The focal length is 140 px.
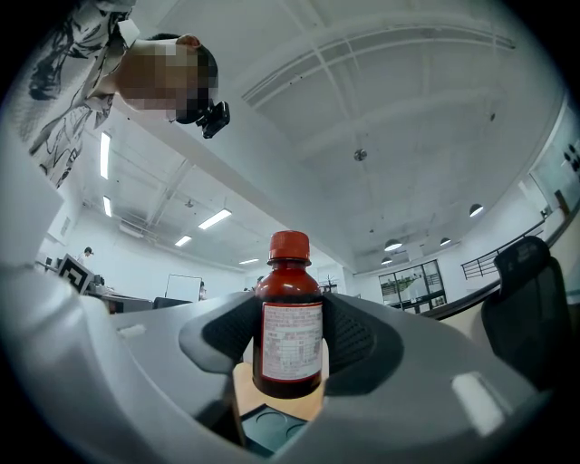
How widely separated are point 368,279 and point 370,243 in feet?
6.48

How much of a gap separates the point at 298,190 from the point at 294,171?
1.456 feet

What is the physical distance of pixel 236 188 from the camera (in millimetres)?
1242

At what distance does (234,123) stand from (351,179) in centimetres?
275.8

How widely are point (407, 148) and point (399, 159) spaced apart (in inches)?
12.37

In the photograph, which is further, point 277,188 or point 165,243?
point 165,243

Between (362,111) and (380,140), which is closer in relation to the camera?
(362,111)

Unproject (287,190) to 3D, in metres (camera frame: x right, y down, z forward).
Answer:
(-0.035, -0.513, 1.868)

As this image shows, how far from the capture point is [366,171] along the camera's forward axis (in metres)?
2.81

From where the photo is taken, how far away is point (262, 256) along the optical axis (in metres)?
6.96

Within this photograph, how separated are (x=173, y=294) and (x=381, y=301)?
861.7 centimetres

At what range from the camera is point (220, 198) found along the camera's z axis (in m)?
3.40

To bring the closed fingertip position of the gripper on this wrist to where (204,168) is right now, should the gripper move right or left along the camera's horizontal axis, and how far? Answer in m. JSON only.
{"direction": "left", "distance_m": 0.721}

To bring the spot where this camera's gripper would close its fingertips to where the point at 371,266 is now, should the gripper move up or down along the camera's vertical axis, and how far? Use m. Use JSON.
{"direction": "down", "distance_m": 1.936}

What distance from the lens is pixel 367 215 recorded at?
4272 millimetres

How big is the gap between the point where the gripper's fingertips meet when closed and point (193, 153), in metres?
1.23

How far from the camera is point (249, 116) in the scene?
4.962ft

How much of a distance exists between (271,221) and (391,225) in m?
4.77

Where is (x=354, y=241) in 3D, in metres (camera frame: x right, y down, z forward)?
(2.949, 0.646, 5.874)

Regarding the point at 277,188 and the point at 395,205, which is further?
the point at 395,205

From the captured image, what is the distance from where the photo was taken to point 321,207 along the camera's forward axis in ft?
10.50

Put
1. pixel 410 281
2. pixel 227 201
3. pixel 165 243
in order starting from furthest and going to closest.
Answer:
pixel 410 281 > pixel 165 243 > pixel 227 201

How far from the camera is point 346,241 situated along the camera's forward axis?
544.1 cm

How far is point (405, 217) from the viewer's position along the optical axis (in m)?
4.34

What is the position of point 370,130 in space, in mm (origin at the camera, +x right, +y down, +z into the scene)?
(1462, -1782, 1972)

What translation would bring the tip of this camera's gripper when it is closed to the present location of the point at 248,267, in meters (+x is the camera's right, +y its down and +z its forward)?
(-2.333, 2.231, 7.250)

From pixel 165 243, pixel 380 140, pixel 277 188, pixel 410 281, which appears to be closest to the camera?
pixel 277 188
